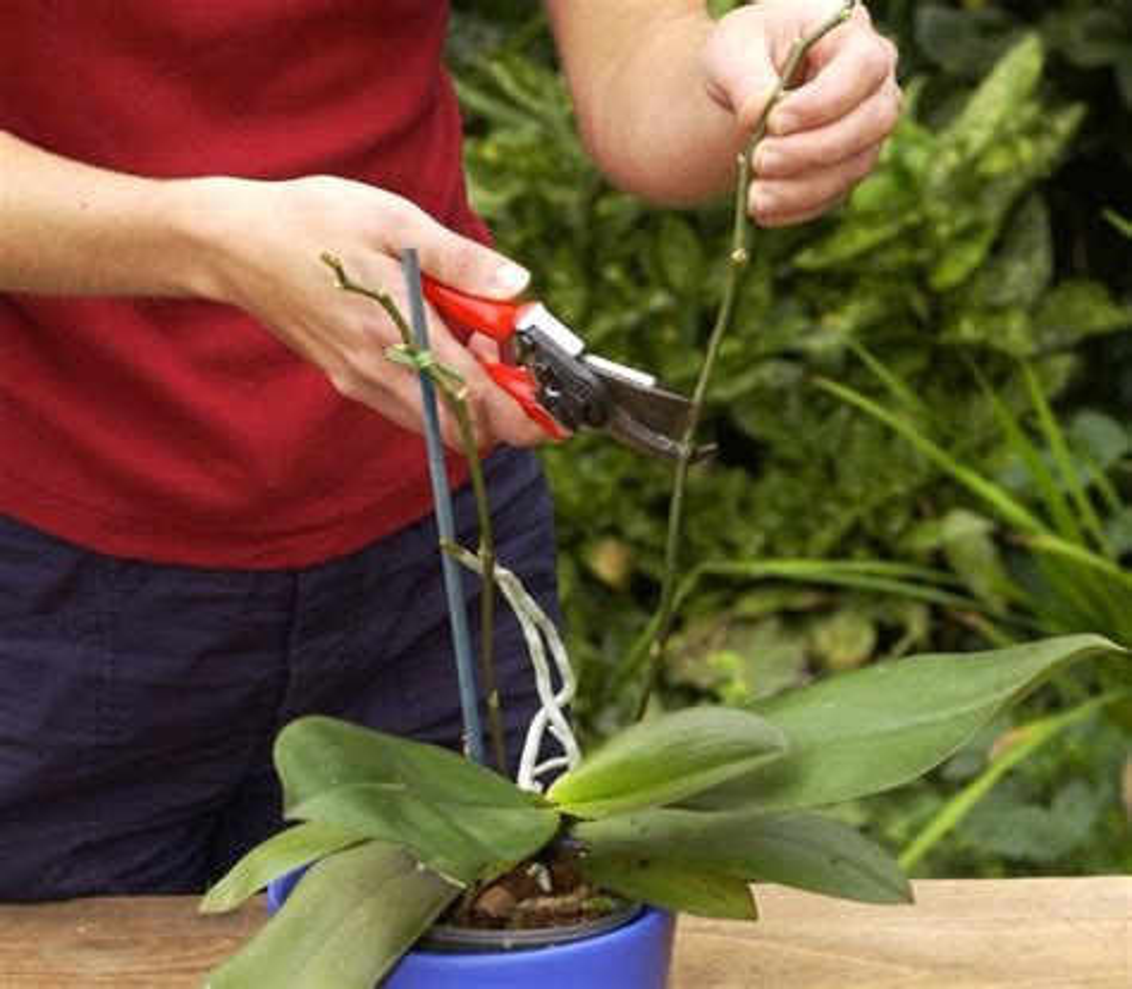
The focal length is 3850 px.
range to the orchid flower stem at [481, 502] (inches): 56.3
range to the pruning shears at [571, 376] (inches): 59.1
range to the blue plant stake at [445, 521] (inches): 57.5
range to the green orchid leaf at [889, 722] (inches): 57.3
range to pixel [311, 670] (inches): 70.9
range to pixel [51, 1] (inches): 65.4
